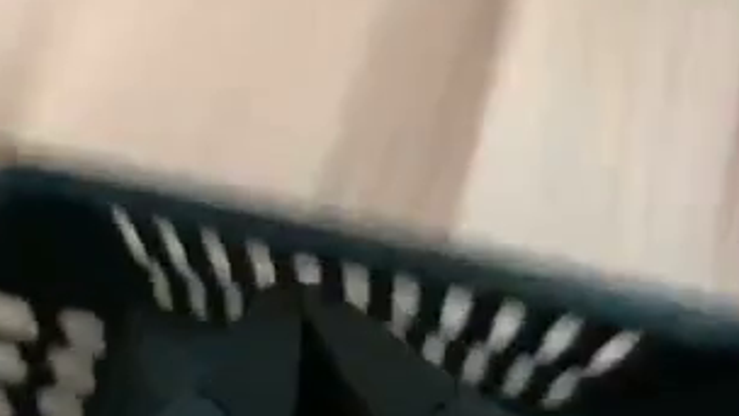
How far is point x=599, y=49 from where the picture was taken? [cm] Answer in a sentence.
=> The camera is 16.6 centimeters from point x=599, y=49.
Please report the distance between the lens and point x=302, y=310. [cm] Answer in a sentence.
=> I'd say 9.6 centimeters.
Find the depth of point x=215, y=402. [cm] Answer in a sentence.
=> The depth is 6.9 centimeters.
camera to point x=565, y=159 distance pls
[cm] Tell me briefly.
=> Estimated at 16.1 centimeters.
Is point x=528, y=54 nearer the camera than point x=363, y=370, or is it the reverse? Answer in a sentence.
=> The closer one is point x=363, y=370.
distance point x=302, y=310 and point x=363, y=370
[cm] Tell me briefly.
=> Just about 1.8 centimeters.
